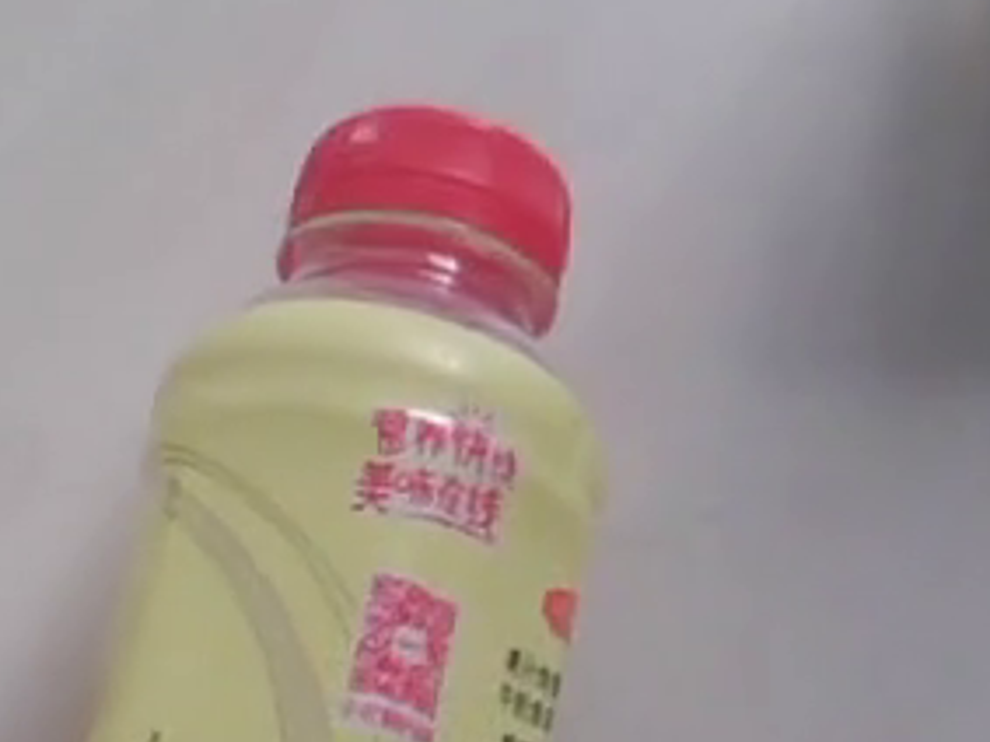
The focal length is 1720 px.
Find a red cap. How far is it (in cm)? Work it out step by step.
Location: (432, 162)
Endpoints: (308, 156), (569, 209)
Size in the image = sqrt((569 - 308)^2 + (209 - 156)^2) = 266 px
Actual size ≈ 3.7 cm
Depth = focal length * actual size / size in the image = 1720 * 3.7 / 266 = 23.9 cm
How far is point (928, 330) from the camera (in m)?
0.273
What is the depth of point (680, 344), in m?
0.276
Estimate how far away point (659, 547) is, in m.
0.266
